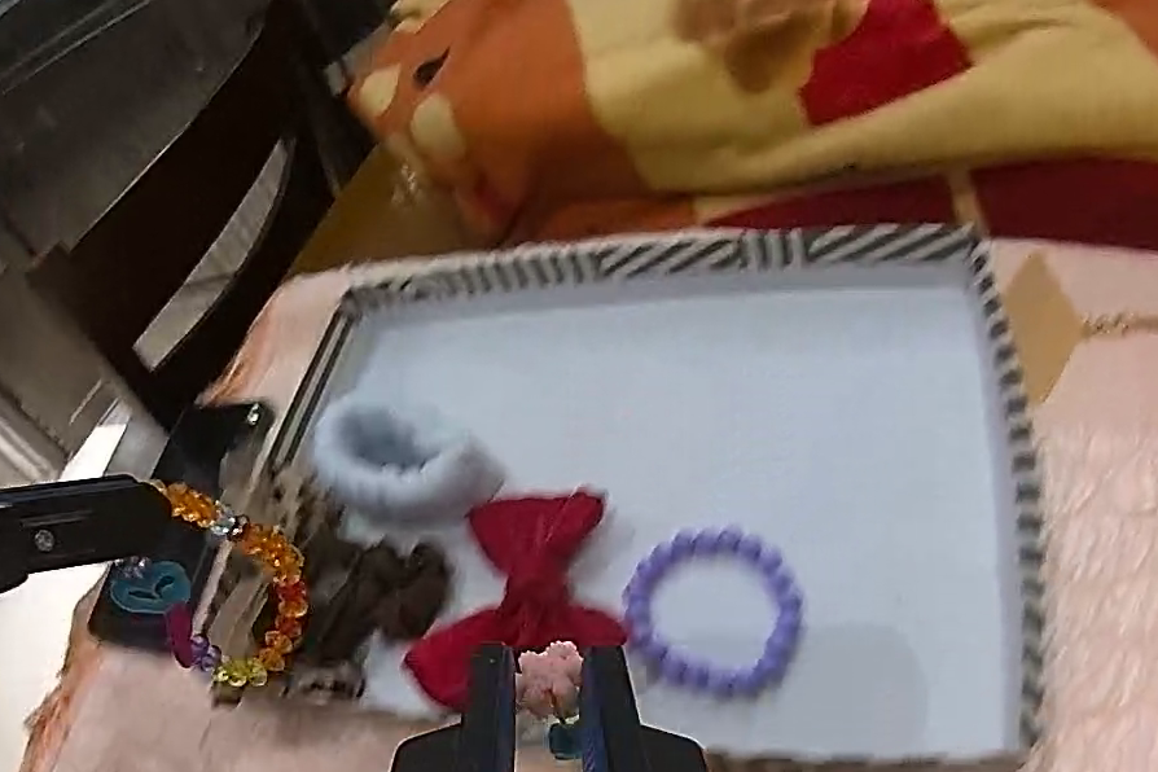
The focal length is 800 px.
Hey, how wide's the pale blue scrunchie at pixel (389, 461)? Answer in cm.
Roughly 5.1 cm
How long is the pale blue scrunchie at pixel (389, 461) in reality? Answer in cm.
Roughly 8.4 cm
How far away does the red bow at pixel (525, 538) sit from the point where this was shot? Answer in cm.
Roughly 31.7 cm
